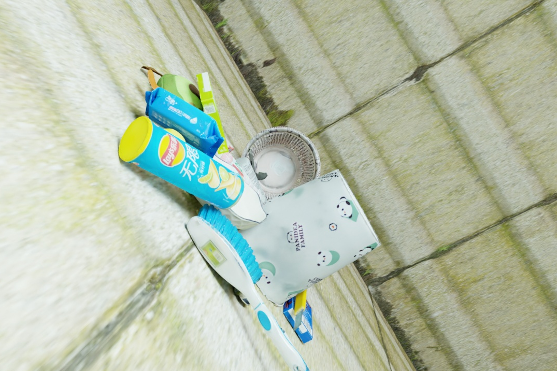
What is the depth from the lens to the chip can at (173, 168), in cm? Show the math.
Opposite edges: (125, 131), (239, 199)
True size across the line of sight ~ 21.1 cm
Size in the image = sqrt((239 - 125)**2 + (199 - 131)**2) = 133 px
Focal length ~ 480 px
Depth = focal length * true size / size in the image = 480 * 21.1 / 133 = 76.2 cm
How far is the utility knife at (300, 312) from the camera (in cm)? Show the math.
Opposite edges: (301, 292), (297, 329)
True size across the line of sight ~ 8.0 cm
Size in the image = sqrt((301 - 297)**2 + (329 - 292)**2) = 37 px
Depth = focal length * true size / size in the image = 480 * 8.0 / 37 = 103.8 cm
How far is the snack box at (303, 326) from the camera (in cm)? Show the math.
Opposite edges: (287, 300), (312, 338)
True size across the line of sight ~ 10.6 cm
Size in the image = sqrt((312 - 287)**2 + (338 - 300)**2) = 45 px
Depth = focal length * true size / size in the image = 480 * 10.6 / 45 = 113.1 cm
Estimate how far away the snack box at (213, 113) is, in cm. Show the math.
Opposite edges: (200, 73), (223, 153)
True size across the line of sight ~ 17.0 cm
Size in the image = sqrt((223 - 200)**2 + (153 - 73)**2) = 83 px
Depth = focal length * true size / size in the image = 480 * 17.0 / 83 = 98.3 cm
